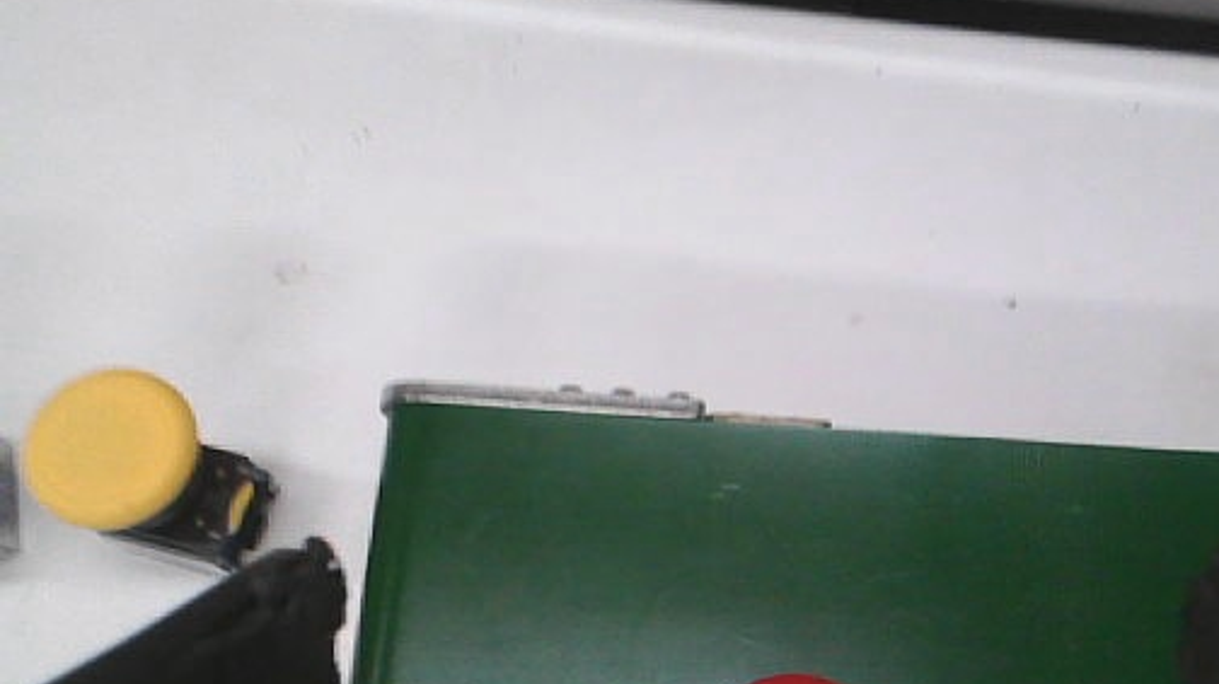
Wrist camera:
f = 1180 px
Looking at the picture, what's the actual width of the yellow button? -> About 3.6 cm
